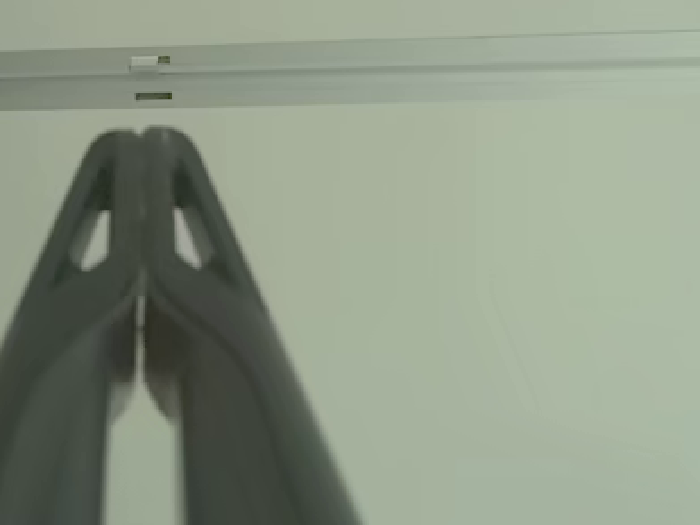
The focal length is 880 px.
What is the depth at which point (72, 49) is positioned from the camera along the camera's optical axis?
743 mm

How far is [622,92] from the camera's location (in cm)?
84.5

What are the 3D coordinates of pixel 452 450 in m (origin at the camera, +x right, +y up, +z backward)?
(0.116, -0.221, -1.176)

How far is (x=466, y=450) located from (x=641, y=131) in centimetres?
47.4

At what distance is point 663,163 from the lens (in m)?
0.910

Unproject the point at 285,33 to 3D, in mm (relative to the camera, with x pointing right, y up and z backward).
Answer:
(-51, 202, -766)

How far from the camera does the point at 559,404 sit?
1.136 m

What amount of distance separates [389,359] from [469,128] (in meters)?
0.317

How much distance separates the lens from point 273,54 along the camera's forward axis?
77.3cm

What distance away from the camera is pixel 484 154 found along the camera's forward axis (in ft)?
2.888

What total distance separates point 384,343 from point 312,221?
0.196 meters

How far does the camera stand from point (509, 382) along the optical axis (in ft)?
3.629

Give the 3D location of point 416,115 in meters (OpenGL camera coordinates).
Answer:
(0.062, 0.137, -0.838)

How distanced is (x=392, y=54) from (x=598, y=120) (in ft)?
0.672

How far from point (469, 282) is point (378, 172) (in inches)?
7.03

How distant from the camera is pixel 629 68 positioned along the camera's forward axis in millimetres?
829

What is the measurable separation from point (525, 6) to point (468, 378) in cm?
46.8

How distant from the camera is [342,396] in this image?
3.595 feet
